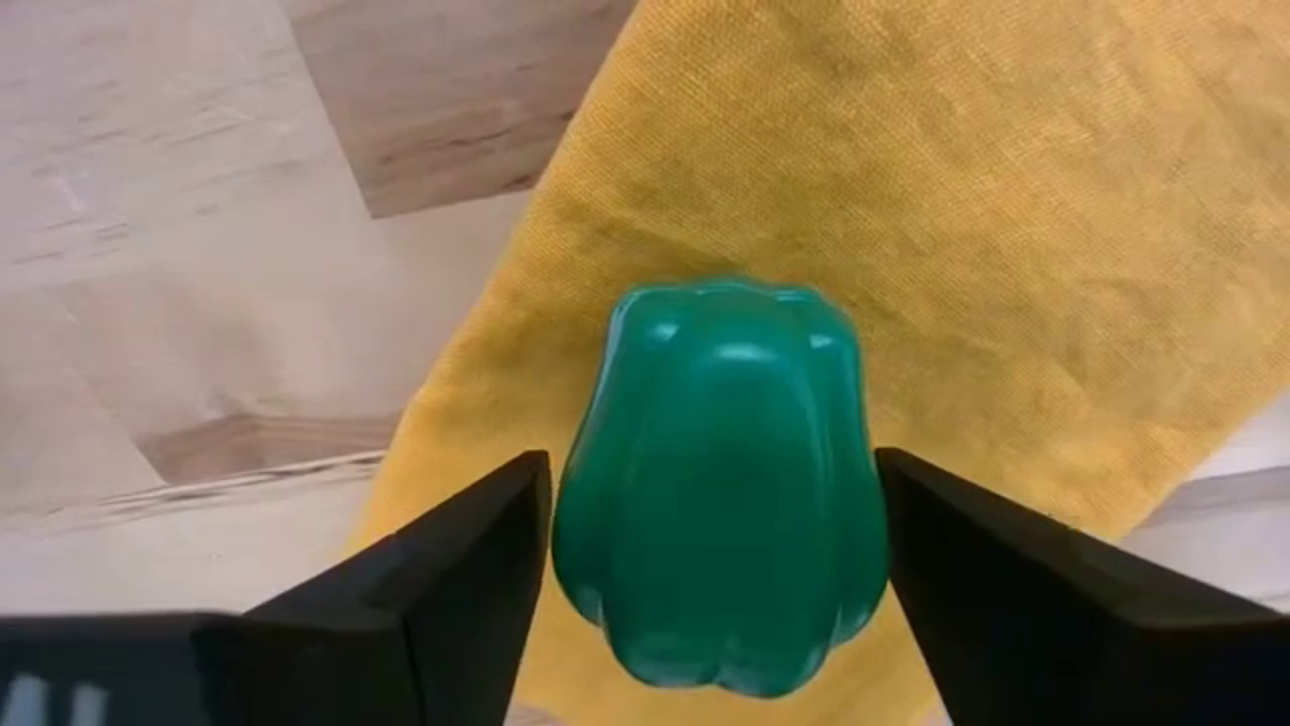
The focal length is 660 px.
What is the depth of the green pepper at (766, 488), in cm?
8.5
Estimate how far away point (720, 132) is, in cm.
8.4
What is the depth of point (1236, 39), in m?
0.082
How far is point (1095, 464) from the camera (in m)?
0.115
